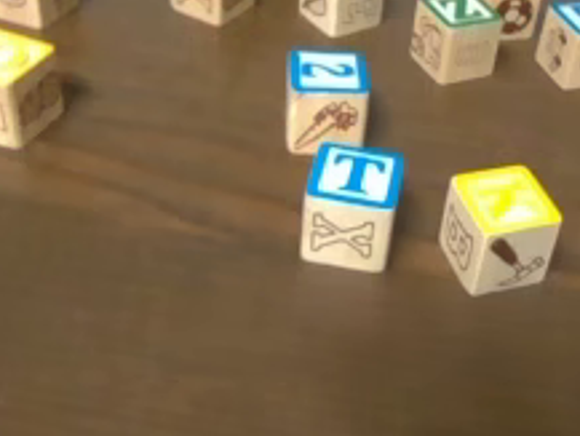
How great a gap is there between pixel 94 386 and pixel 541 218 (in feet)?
0.48

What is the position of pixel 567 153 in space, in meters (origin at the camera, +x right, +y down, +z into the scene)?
(0.117, -0.027, 0.350)

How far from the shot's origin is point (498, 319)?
28.4 cm

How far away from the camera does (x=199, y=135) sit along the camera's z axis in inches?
13.83

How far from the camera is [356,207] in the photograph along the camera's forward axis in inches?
11.00

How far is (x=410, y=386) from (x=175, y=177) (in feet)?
0.41

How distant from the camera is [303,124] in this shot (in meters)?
0.34

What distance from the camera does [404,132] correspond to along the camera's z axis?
357 mm

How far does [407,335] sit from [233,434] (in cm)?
6.4

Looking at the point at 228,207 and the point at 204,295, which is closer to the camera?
the point at 204,295

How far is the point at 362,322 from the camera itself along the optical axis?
0.927 feet

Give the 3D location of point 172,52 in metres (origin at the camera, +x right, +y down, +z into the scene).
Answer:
(-0.050, -0.074, 0.395)

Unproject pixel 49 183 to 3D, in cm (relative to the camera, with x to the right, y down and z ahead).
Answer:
(-8.4, -1.3, 32.9)

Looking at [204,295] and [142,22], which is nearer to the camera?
[204,295]

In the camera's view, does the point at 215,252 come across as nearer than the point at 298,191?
Yes

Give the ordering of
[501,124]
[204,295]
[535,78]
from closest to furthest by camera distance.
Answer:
[204,295] → [501,124] → [535,78]

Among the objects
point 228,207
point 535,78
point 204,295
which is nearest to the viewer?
point 204,295

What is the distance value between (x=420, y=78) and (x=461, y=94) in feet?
0.07

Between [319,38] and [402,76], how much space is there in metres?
0.05

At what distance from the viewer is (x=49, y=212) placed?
1.039 ft

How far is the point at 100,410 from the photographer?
0.26 meters

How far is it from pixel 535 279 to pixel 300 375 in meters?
0.09

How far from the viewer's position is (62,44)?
1.302ft
